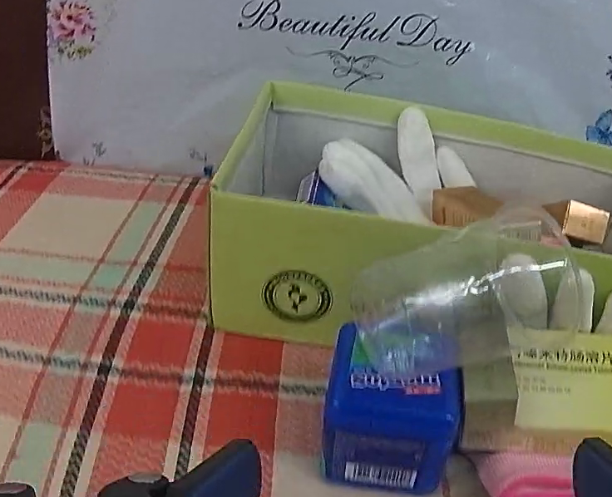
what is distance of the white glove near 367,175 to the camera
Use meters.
0.388 meters.
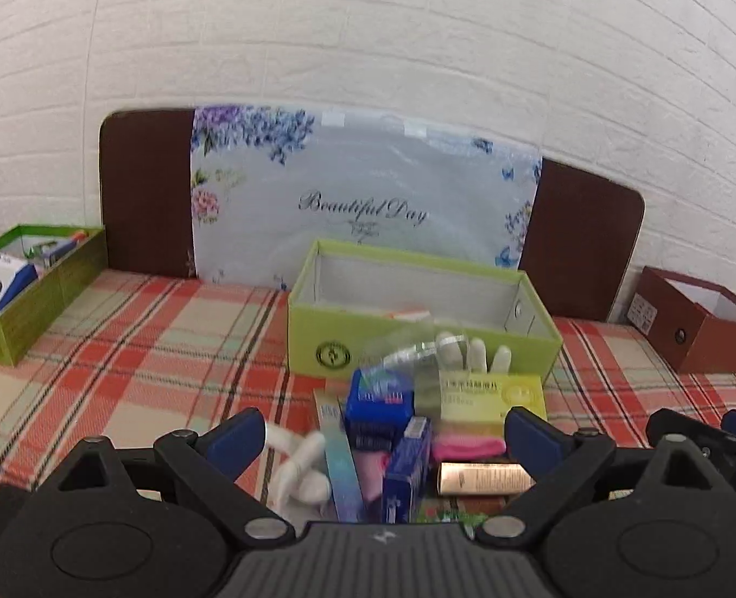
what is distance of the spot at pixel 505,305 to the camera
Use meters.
0.523 meters.
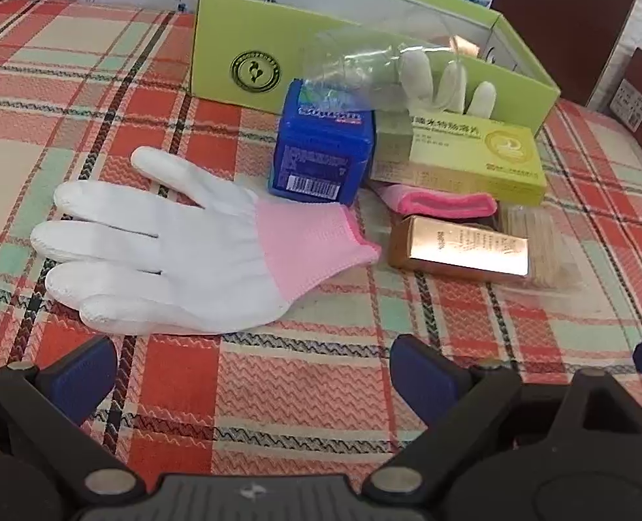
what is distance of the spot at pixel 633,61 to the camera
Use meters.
0.537 meters.
